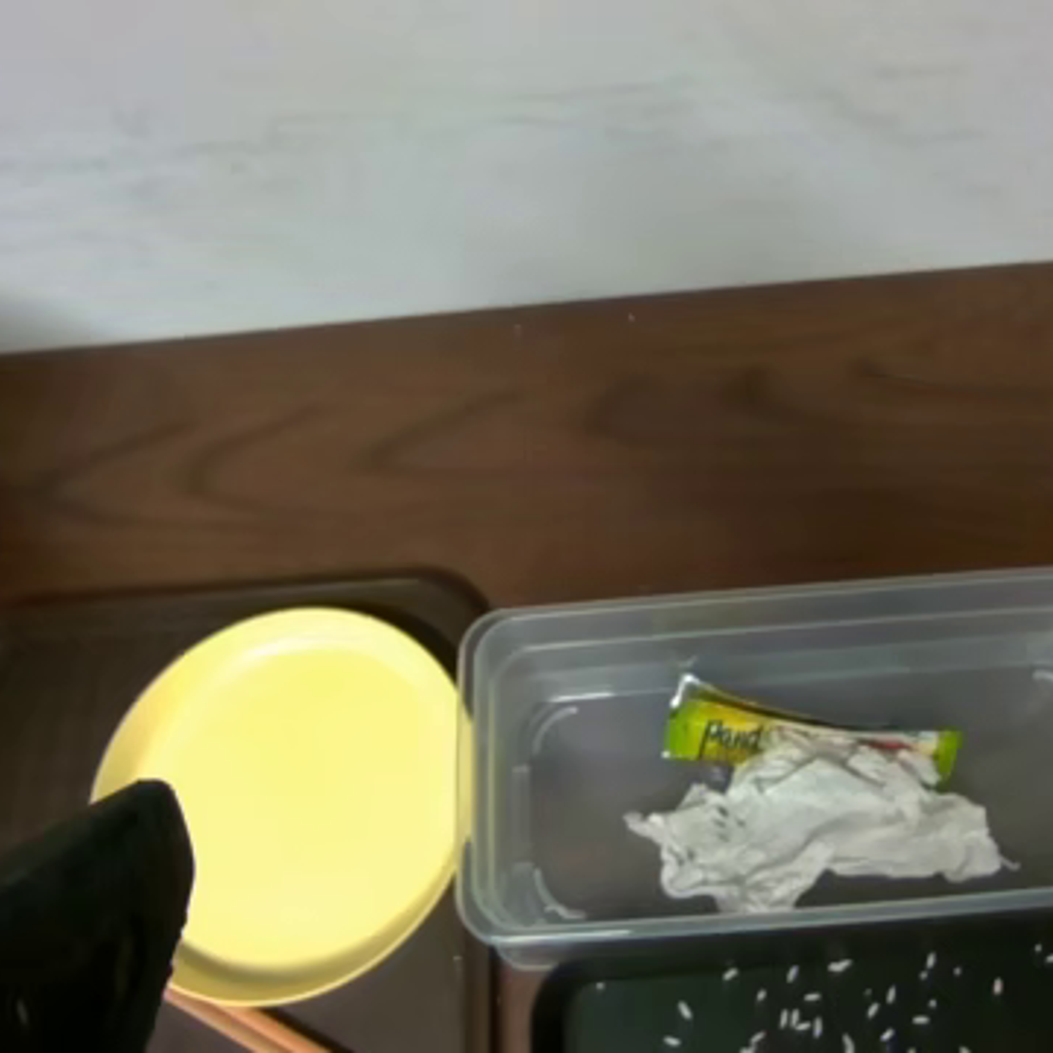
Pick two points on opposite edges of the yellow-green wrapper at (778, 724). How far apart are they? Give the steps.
Physical span ≈ 14.0 cm
Endpoints: (669, 716), (961, 739)
Span in pixels = √((961 - 669)² + (739 - 716)²) = 293 px
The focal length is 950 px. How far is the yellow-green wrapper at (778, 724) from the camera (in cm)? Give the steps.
Distance = focal length · physical span / span in pixels = 950 · 14.0 / 293 = 45.4 cm
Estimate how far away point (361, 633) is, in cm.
50.0
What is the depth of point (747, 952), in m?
0.43
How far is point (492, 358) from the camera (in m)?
0.60
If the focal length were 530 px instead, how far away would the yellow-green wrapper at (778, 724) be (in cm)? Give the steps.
Distance = focal length · physical span / span in pixels = 530 · 14.0 / 293 = 25.3 cm
